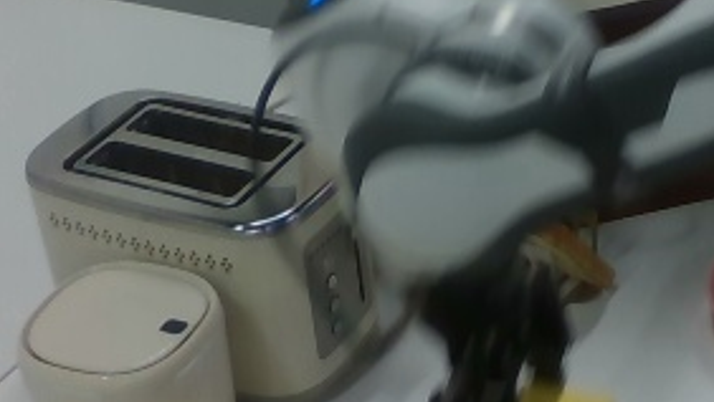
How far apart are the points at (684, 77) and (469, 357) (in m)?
0.31
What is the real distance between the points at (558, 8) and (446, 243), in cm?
14.9
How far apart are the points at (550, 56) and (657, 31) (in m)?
0.11
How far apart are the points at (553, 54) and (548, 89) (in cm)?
9.0
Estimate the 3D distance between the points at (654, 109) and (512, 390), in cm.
32.0
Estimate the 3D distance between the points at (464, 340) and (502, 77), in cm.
21.6
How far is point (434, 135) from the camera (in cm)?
72.1
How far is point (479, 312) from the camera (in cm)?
90.5
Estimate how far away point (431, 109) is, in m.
0.73
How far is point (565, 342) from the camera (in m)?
1.01
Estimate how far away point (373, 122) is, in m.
0.74
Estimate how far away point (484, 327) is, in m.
0.91
